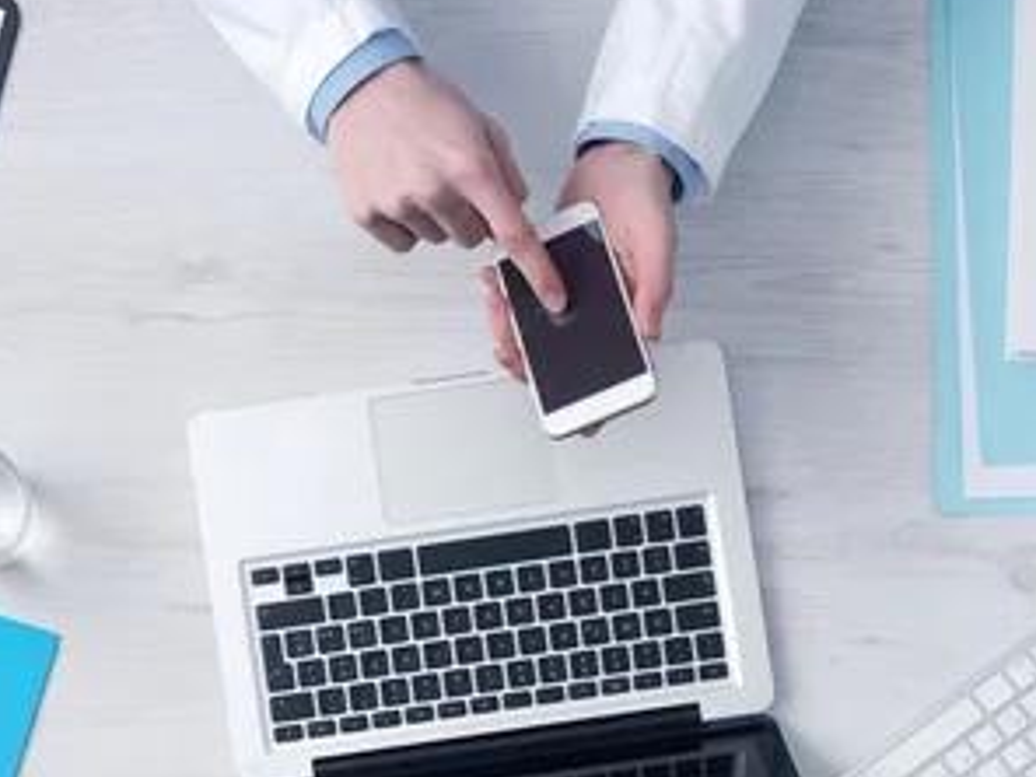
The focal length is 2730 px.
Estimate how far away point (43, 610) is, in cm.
166.6
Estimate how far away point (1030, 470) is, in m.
1.660
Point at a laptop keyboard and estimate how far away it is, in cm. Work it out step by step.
Position in the image: (488, 624)
Opposite edges: (260, 656), (719, 589)
Apparent span = sqrt((719 - 260)**2 + (656 - 589)**2) = 464 px
True span ~ 27.4 cm
Distance = focal length * true span / apparent span = 2730 * 27.4 / 464 = 161.2 cm
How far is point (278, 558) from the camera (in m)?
1.625
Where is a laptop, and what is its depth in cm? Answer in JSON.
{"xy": [498, 680], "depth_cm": 161.0}
